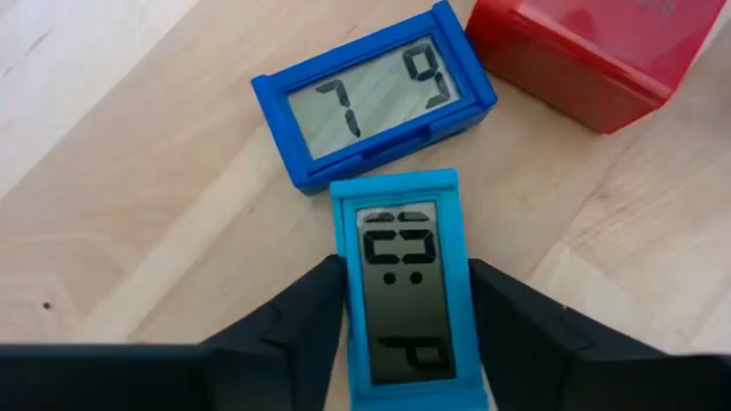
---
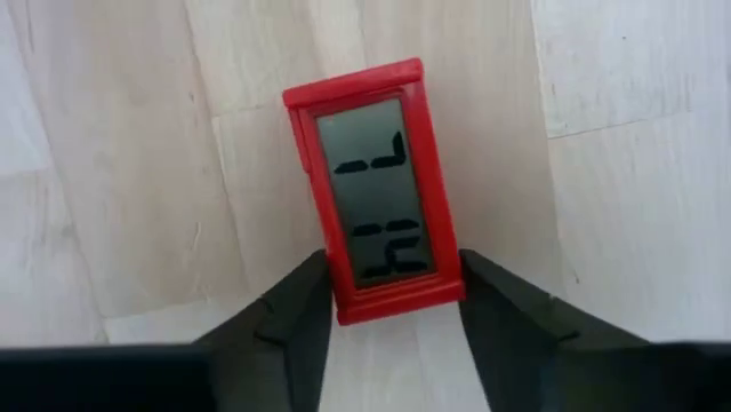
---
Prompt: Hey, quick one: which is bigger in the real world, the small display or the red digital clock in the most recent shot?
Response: the red digital clock

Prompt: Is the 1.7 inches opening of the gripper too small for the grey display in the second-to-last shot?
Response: no

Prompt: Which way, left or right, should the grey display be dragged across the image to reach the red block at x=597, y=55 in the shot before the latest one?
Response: right

